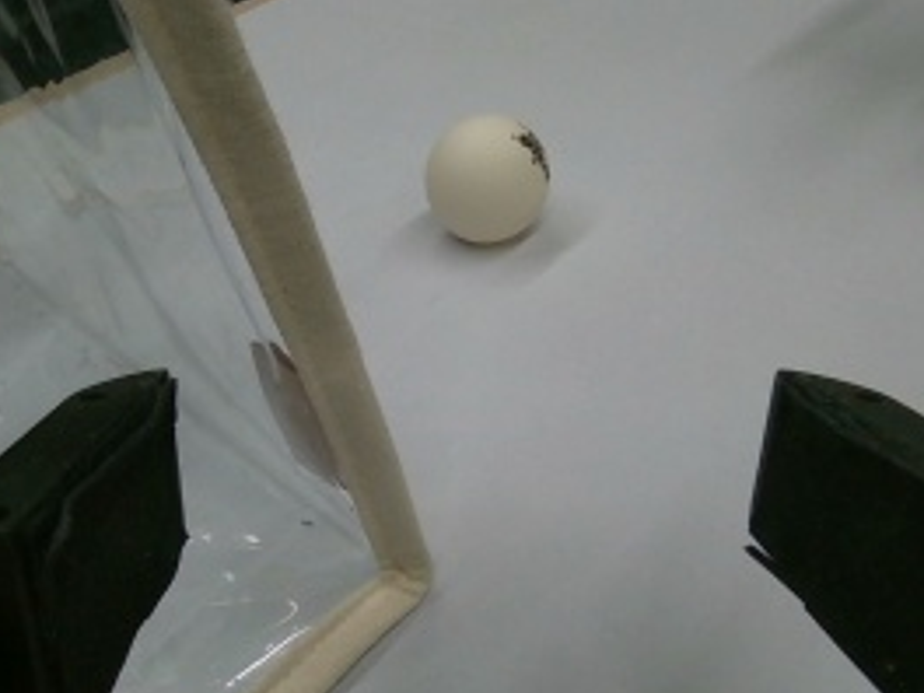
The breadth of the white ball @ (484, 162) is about 0.04 m.
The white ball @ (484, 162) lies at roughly 0.23 m from the camera.
